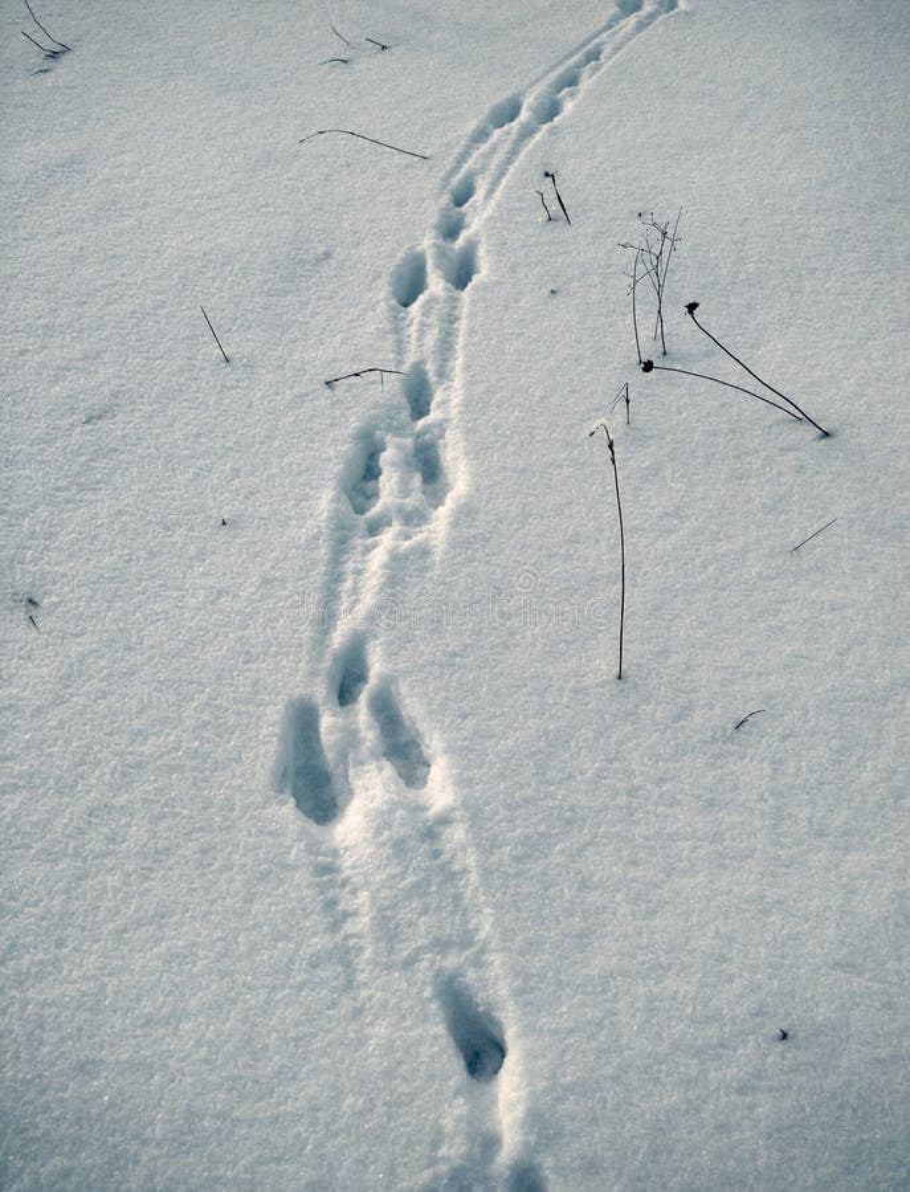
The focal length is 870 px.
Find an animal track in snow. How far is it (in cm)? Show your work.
Pixel: (306, 764)
Endpoints: (294, 699), (319, 824)
Size in pixels = √((319 - 294)² + (824 - 699)²) = 127 px
True size ≈ 12.0 cm
Depth = focal length × true size / size in pixels = 870 × 12.0 / 127 = 82.2 cm
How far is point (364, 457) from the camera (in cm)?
101.4
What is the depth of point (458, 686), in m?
0.845
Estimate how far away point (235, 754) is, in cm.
81.5
